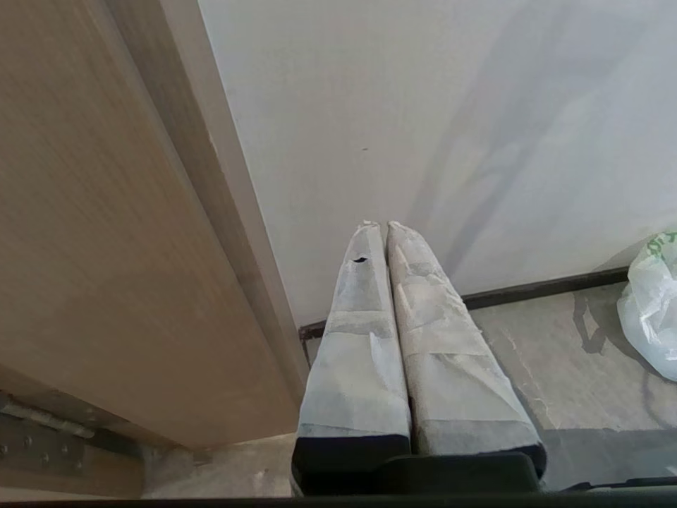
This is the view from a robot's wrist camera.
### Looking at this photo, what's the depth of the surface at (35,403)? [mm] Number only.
416

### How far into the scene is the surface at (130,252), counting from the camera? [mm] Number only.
246

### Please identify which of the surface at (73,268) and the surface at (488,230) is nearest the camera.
surface at (73,268)

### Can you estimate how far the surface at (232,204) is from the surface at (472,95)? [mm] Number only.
258

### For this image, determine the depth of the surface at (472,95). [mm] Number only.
401

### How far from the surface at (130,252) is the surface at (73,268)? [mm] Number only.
31

